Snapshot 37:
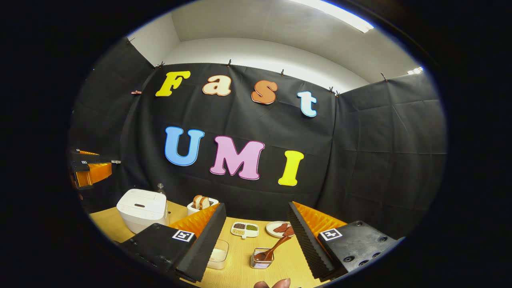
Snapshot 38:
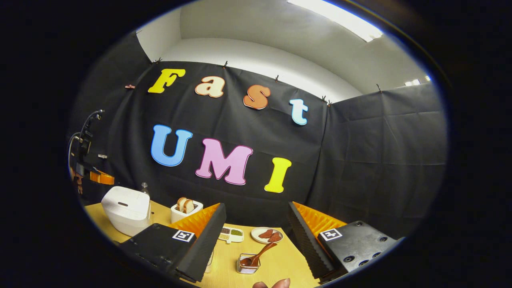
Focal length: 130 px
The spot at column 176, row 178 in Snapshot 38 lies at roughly 76.6 cm from the camera.
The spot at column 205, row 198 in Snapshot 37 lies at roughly 60.4 cm from the camera.
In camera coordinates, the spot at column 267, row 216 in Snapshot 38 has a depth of 88.5 cm.
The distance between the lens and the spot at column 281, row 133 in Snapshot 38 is 102.1 cm.
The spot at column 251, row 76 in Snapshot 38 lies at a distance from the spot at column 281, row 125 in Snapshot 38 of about 58.5 cm.
